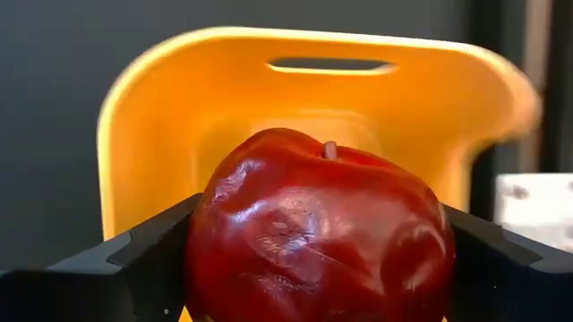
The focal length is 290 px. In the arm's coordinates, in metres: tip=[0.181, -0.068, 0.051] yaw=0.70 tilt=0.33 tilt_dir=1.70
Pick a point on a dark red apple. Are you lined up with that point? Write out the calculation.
Dark red apple: pixel (319, 234)
Going straight down, the gripper lands at: (313, 210)
Error right in the image ~ -0.013 m, after correcting for the viewing angle (in raw pixels, the point is right of the landing spot)
Error up in the image ~ 0.007 m, after correcting for the viewing angle (in raw pixels, the point is below the landing spot)
Image right, in the arm's axes = (cos(yaw), sin(yaw)) = (cos(0.70), sin(0.70)) = (0.765, 0.644)
Image up, in the arm's axes = (-sin(yaw), cos(yaw)) = (-0.644, 0.765)
Move = error right * image right + error up * image up = -0.013 * (0.765, 0.644) + 0.007 * (-0.644, 0.765) = (-0.014, -0.003) m
Target = tip + move = (0.181, -0.068) + (-0.014, -0.003) = (0.167, -0.071) m
Distance to move = sqrt((-0.014)**2 + (-0.003)**2) = 0.014 m
Lined up (within 0.02 m)? 0.014 < 0.02, so yes
